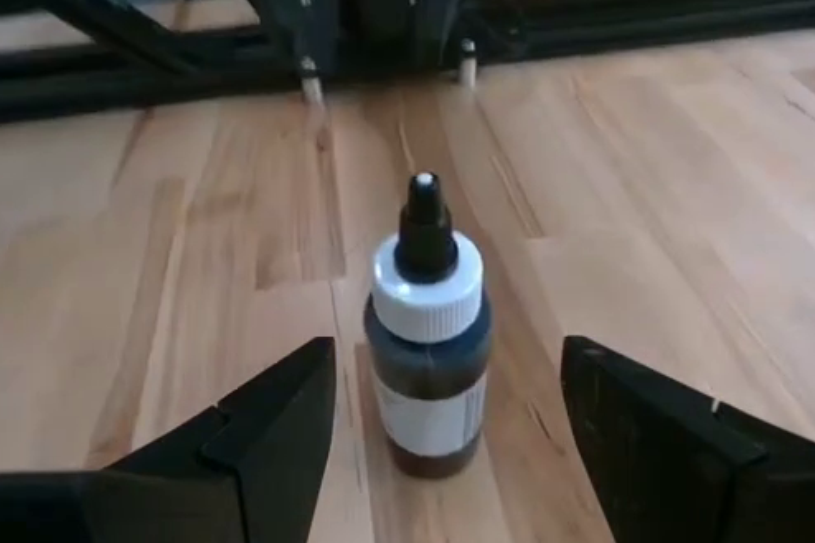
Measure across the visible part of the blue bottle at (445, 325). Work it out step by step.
True size ≈ 3.2 cm
Endpoints: (365, 325), (490, 325)
Size in the image = 490 − 365 = 125 px
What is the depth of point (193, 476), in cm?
5.6
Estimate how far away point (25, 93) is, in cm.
35.6
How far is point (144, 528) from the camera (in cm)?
4.1
